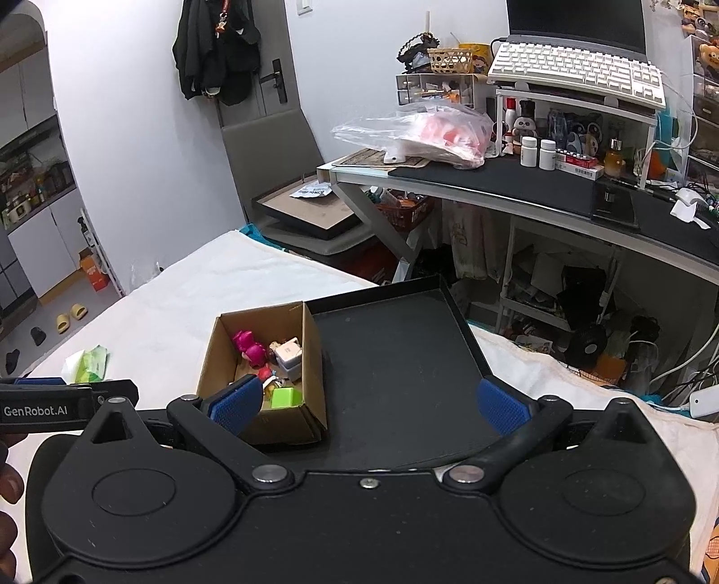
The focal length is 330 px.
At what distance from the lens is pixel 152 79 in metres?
1.178

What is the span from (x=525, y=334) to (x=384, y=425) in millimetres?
706

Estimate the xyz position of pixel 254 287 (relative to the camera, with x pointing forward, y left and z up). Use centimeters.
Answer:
(72.5, 26.0, 2.0)

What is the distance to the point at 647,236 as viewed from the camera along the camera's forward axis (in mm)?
317

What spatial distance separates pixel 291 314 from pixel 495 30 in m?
0.815

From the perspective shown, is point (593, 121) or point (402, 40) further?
point (402, 40)

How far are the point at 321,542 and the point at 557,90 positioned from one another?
670 mm

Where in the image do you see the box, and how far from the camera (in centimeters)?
(309, 360), 43.1 centimeters

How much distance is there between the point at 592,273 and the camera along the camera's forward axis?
2.449 feet

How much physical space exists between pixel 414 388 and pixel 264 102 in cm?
142.3

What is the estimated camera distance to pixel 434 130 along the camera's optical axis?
0.538 metres

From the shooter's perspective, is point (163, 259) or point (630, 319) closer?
point (630, 319)

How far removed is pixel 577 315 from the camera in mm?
722

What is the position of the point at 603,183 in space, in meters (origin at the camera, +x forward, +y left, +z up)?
(0.460, -0.411, 0.200)

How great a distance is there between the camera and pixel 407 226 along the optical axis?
2.840 feet

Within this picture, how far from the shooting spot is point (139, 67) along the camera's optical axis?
109.2cm

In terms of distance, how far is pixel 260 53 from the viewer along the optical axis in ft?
3.722

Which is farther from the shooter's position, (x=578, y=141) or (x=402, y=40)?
(x=402, y=40)
